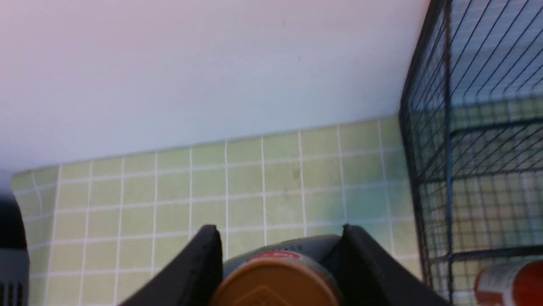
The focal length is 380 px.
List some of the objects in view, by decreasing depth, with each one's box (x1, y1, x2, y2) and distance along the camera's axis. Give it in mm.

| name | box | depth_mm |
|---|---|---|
| black wire basket | [400, 0, 543, 305] | 438 |
| red and white bottle | [474, 261, 543, 306] | 286 |

